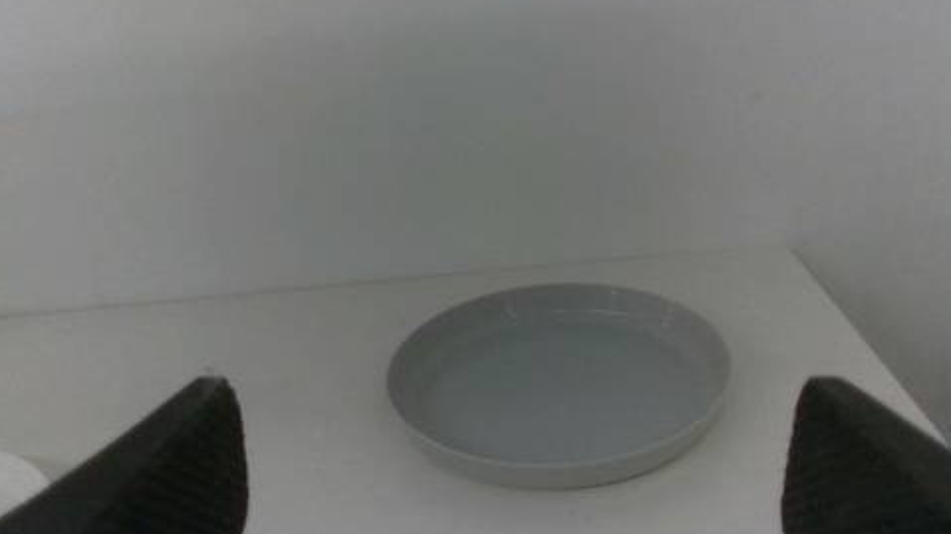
Q: Lateral shift needed to align the end effector with the light grey bowl at (558,382) (inches)? Format: JSON Count right as positive.
A: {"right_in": 1.8}
Q: Distance from the jaw tips to the light grey bowl at (558,382) along the approach axis (inches)? Format: JSON
A: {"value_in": 13.5}
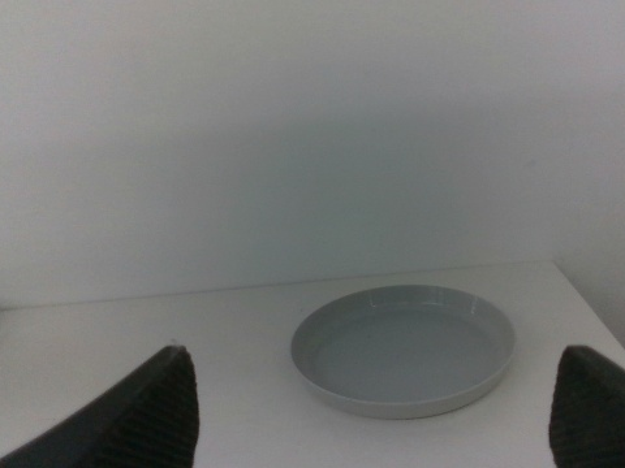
Q: Lateral shift needed to align the end effector with the light grey bowl at (402,350) (inches)? Format: JSON Use signs: + is right.
A: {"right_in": 1.8}
Q: Distance from the jaw tips to the light grey bowl at (402,350) along the approach axis (inches)? Format: JSON
A: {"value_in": 13.5}
